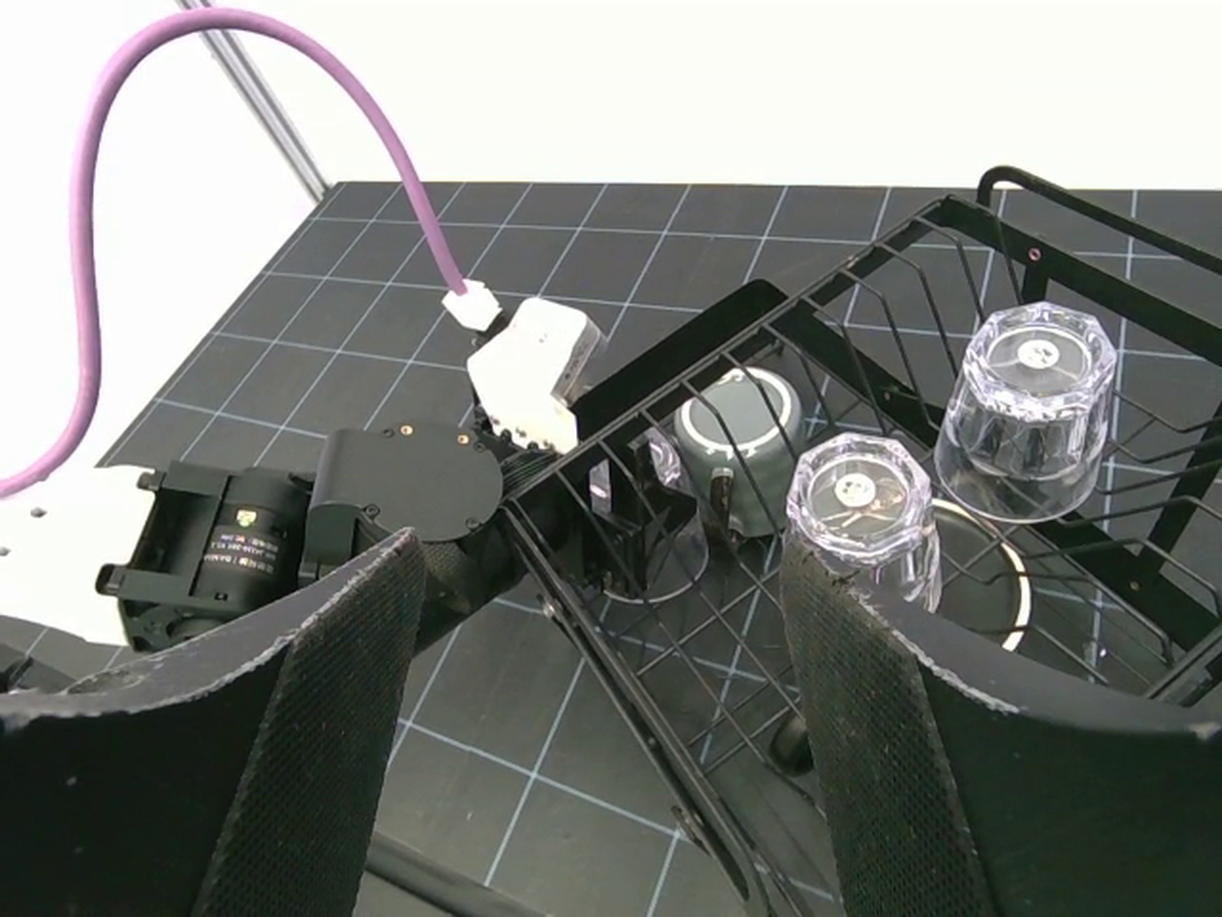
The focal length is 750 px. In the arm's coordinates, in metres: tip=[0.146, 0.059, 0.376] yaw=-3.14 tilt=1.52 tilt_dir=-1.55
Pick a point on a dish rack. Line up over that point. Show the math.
Dish rack: at (718, 730)
Going straight down, the gripper lands at: (785, 852)
Gap right in the image ≈ -0.034 m
Gap up in the image ≈ 0.073 m
Image right, in the arm's axes = (cos(yaw), sin(yaw)) = (cos(-3.14), sin(-3.14)) = (-1.000, -0.002)
Image up, in the arm's axes = (-sin(yaw), cos(yaw)) = (0.002, -1.000)
Move = gap right · image right + gap up · image up = -0.034 · (-1.000, -0.002) + 0.073 · (0.002, -1.000) = (0.034, -0.073) m
Target = tip + move = (0.146, 0.059) + (0.034, -0.073) = (0.180, -0.014) m
Length of the move = √(0.034² + (-0.073)²) = 0.081 m
Already lined up (within 0.02 m)? 0.081 ≥ 0.02, so no
